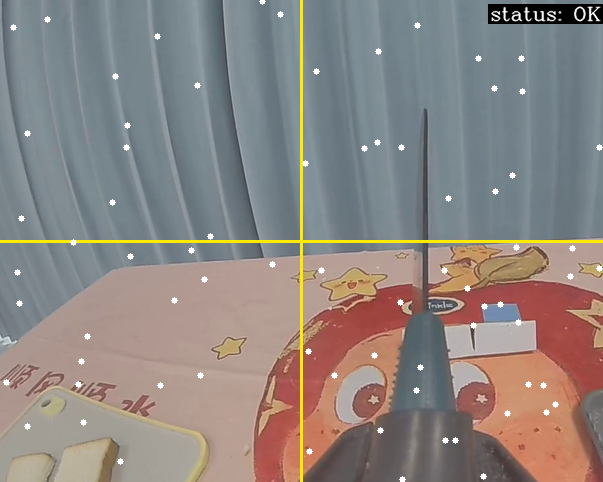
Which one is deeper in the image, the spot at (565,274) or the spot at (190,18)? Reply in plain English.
Given the spot at (190,18) and the spot at (565,274), the farther one from the lens is the spot at (190,18).

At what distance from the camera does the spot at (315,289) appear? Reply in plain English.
From the viewpoint of this photo, the spot at (315,289) is 44.4 cm away.

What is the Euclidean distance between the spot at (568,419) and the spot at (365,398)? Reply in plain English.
Between the spot at (568,419) and the spot at (365,398), the distance is 15.3 cm.

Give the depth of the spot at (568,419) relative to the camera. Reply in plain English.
Seen from the camera, the spot at (568,419) lies at a depth of 16.9 cm.

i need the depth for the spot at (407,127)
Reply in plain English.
The camera is separated from the spot at (407,127) by 89.0 cm.

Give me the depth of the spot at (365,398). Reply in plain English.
From the lens, the spot at (365,398) is about 25.4 cm away.

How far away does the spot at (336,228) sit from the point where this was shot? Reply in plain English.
The spot at (336,228) lies at roughly 107.4 cm from the camera.

